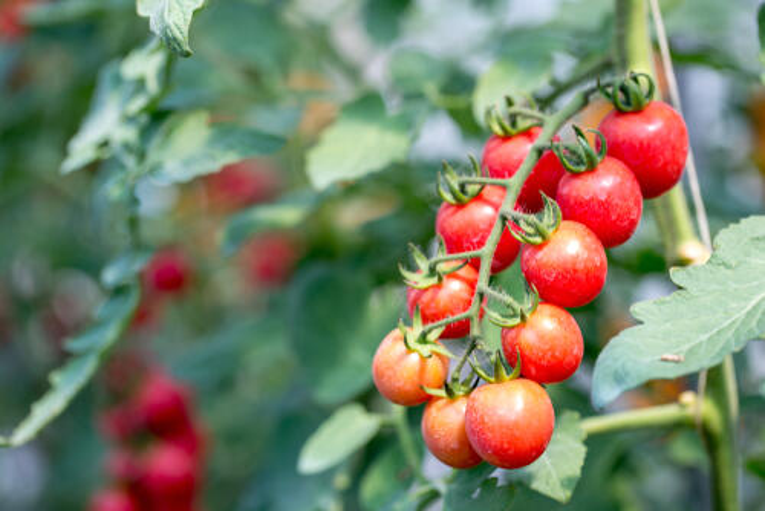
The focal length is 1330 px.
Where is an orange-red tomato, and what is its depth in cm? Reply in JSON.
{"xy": [510, 423], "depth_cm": 39.0}
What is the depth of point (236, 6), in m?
0.735
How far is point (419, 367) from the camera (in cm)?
41.6
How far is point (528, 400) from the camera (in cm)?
39.7
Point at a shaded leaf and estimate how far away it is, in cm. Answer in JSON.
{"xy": [202, 147], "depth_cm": 54.4}
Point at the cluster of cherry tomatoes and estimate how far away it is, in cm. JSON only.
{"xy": [543, 265], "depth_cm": 41.3}
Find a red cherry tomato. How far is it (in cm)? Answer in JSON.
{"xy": [649, 144], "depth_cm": 43.7}
